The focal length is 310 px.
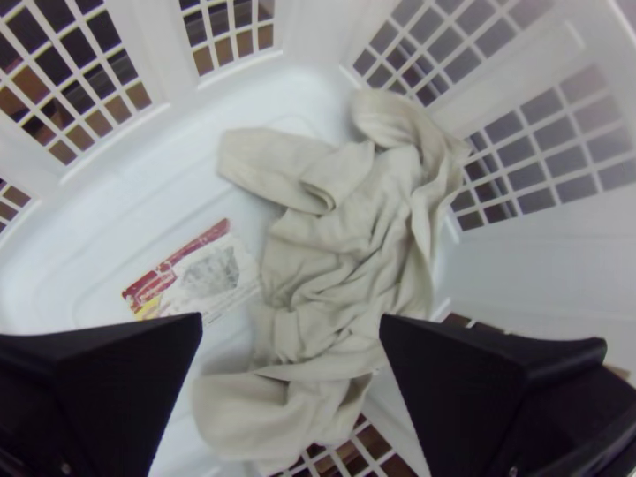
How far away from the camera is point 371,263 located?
0.245m

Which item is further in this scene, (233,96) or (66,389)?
(233,96)

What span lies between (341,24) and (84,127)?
0.239 meters

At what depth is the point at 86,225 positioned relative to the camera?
227mm

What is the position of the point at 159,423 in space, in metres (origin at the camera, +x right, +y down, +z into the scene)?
(-0.044, 0.054, 0.067)

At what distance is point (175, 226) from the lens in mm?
250

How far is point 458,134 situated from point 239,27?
8.12 inches

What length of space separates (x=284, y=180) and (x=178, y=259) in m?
0.117

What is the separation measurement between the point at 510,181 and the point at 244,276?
244mm

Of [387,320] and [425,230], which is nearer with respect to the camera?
[387,320]

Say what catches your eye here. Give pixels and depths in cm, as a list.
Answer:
- crumpled beige cloth T-shirt (346,256): 25.6 cm

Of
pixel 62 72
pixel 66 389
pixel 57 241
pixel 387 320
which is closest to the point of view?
pixel 66 389

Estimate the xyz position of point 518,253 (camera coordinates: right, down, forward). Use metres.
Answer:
(0.177, 0.012, 0.227)

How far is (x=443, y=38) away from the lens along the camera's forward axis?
18.3cm

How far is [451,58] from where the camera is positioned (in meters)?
0.191

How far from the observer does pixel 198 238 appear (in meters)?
0.254

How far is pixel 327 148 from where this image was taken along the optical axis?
27.5 cm

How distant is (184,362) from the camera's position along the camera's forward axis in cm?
8.6
